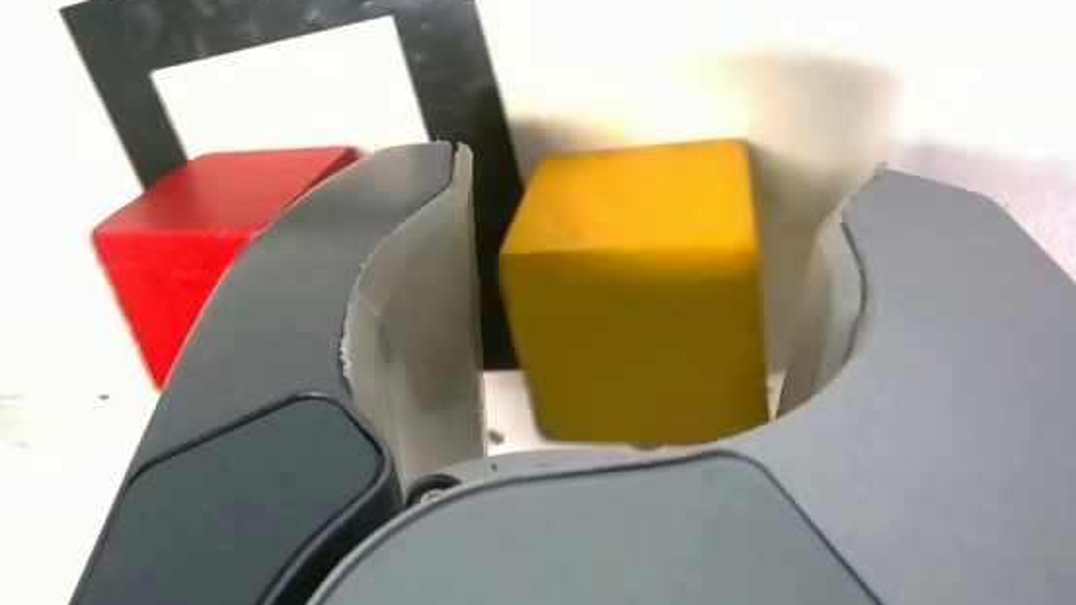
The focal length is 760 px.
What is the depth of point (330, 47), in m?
0.159
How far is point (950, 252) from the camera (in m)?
0.083
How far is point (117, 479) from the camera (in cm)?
25.7
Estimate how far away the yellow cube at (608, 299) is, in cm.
11.8
